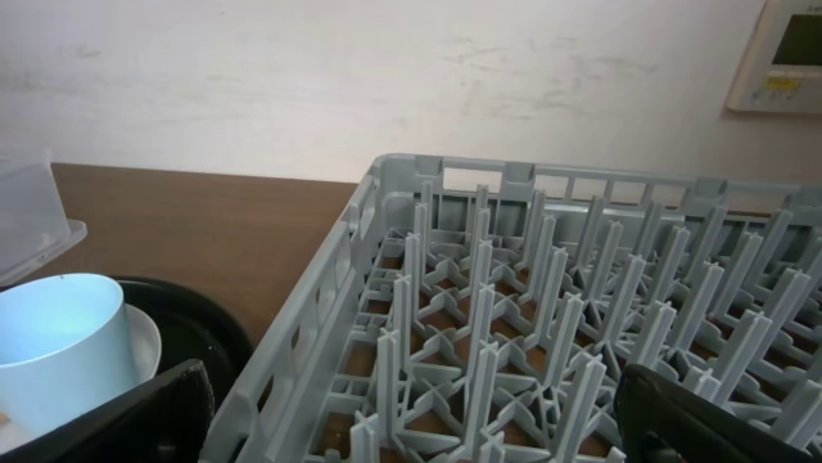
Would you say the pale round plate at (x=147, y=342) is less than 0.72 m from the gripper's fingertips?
yes

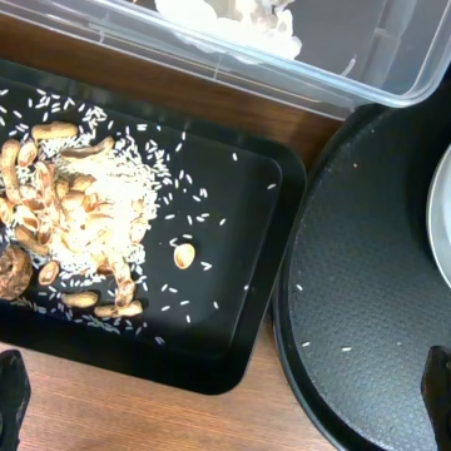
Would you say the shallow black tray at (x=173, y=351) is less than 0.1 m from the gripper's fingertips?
no

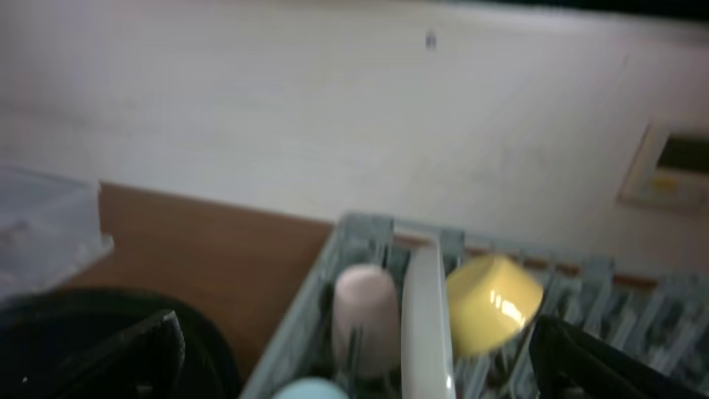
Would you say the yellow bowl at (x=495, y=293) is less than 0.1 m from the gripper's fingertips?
no

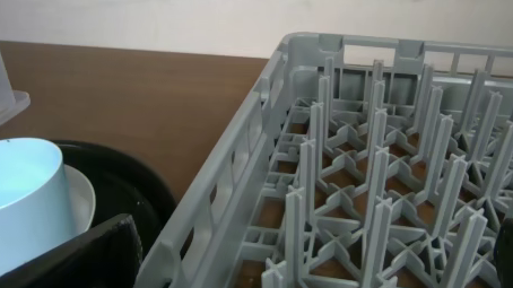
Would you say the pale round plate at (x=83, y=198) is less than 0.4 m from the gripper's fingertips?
yes

